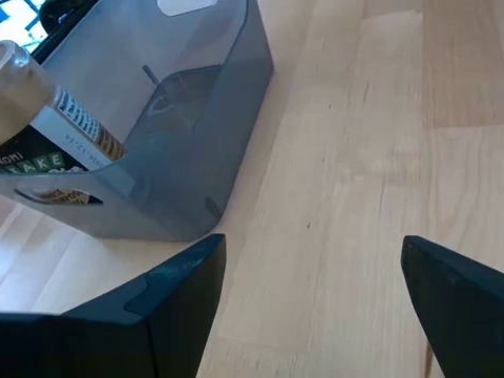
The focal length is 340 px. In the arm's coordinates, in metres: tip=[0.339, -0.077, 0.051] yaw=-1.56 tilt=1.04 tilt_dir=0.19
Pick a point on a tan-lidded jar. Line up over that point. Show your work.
Tan-lidded jar: at (11, 119)
Going straight down, the gripper lands at: (336, 315)
Error right in the image ≈ -0.130 m
Error up in the image ≈ 0.073 m
Image right, in the arm's axes = (cos(yaw), sin(yaw)) = (cos(-1.56), sin(-1.56)) = (0.011, -1.000)
Image up, in the arm's axes = (-sin(yaw), cos(yaw)) = (1.000, 0.011)
Move = error right × image right + error up × image up = -0.130 × (0.011, -1.000) + 0.073 × (1.000, 0.011) = (0.072, 0.131) m
Target = tip + move = (0.339, -0.077) + (0.072, 0.131) = (0.411, 0.054) m
Distance to move = √(0.072² + 0.131²) = 0.149 m
Lined up to begin with (within 0.02 m)? 0.149 ≥ 0.02, so no
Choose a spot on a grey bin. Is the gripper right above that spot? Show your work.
Grey bin: at (167, 74)
Going straight down, the gripper lands at: (336, 315)
Error right in the image ≈ -0.133 m
Error up in the image ≈ 0.238 m
Image right, in the arm's axes = (cos(yaw), sin(yaw)) = (cos(-1.56), sin(-1.56)) = (0.011, -1.000)
Image up, in the arm's axes = (-sin(yaw), cos(yaw)) = (1.000, 0.011)
Move = error right × image right + error up × image up = -0.133 × (0.011, -1.000) + 0.238 × (1.000, 0.011) = (0.237, 0.136) m
Target = tip + move = (0.339, -0.077) + (0.237, 0.136) = (0.576, 0.059) m
Distance to move = √(0.237² + 0.136²) = 0.273 m
Lined up (within 0.02 m)? 0.273 ≥ 0.02, so no
